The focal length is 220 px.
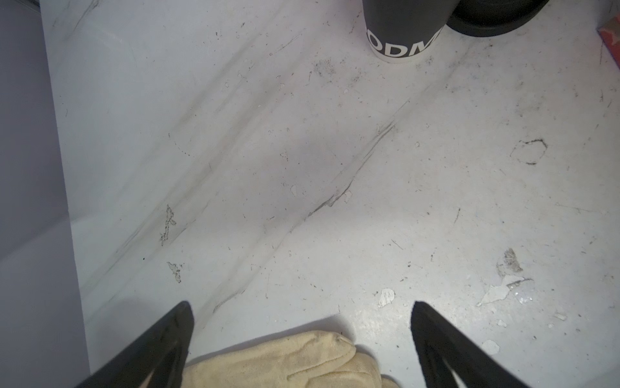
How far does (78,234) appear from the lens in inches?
12.45

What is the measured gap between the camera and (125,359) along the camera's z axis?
0.065 m

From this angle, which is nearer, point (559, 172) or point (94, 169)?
point (559, 172)

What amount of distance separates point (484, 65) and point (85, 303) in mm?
542

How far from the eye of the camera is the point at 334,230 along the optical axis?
0.217m

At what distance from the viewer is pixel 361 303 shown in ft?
0.682

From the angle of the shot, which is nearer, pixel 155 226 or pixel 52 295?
pixel 155 226

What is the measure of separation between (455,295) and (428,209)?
0.235 ft

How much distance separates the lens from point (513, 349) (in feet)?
0.577

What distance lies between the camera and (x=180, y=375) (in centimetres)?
8.5

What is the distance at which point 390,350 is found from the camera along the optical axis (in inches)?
7.88

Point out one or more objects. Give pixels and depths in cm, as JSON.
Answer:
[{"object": "cream work glove", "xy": [285, 356], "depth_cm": 21.9}]

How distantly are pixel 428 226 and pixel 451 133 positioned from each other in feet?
0.263

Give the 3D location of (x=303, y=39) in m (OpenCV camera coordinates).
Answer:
(0.000, -0.150, 0.233)

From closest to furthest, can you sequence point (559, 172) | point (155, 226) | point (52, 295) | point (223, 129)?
point (559, 172)
point (223, 129)
point (155, 226)
point (52, 295)

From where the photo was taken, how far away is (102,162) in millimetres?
307

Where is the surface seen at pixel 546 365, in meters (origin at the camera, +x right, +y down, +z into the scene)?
(0.189, 0.127, 0.170)

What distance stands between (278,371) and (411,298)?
14.7 cm
